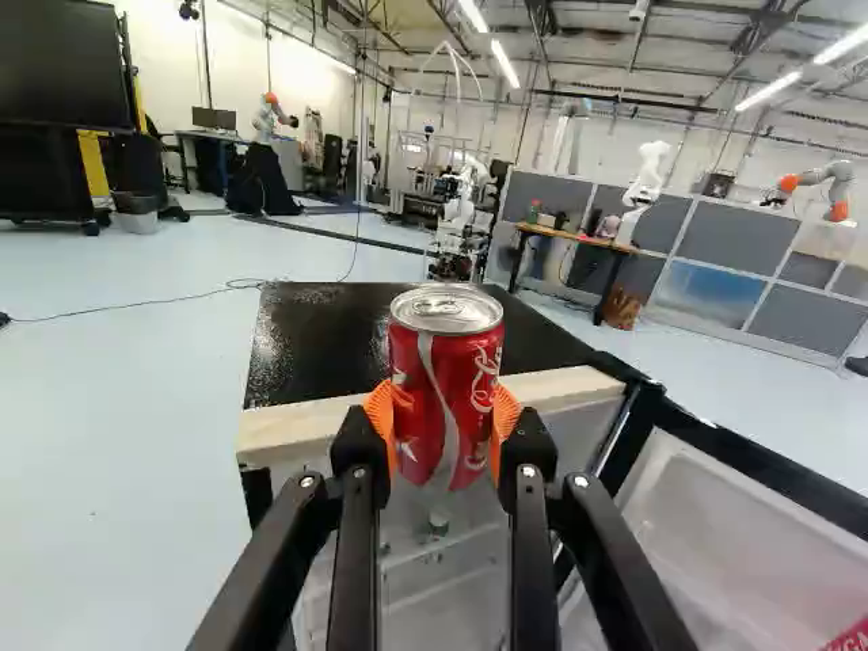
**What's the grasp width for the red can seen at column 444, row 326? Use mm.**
Probably around 51 millimetres.

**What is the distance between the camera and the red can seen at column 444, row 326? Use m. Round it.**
About 0.15 metres from the camera.

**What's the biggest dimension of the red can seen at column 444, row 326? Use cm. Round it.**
11 centimetres or so.

